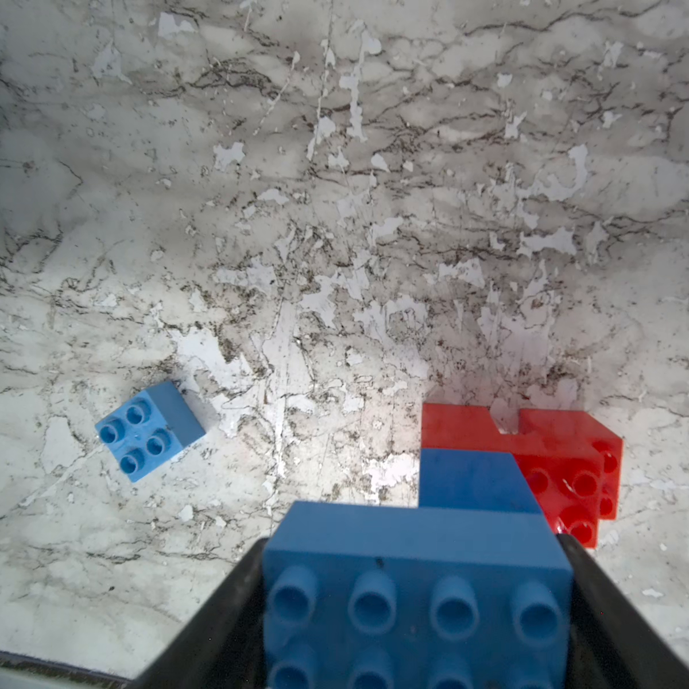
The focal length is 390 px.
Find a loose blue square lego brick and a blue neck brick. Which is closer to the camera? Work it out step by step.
Loose blue square lego brick: pixel (150, 429), depth ~ 18.0 cm
Blue neck brick: pixel (469, 477), depth ~ 10.9 cm
Depths: 10.9 < 18.0
Closer to the camera: blue neck brick
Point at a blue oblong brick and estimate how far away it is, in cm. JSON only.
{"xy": [415, 537], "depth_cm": 7.2}
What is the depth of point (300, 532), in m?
0.071
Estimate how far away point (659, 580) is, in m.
0.194
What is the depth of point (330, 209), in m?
0.180
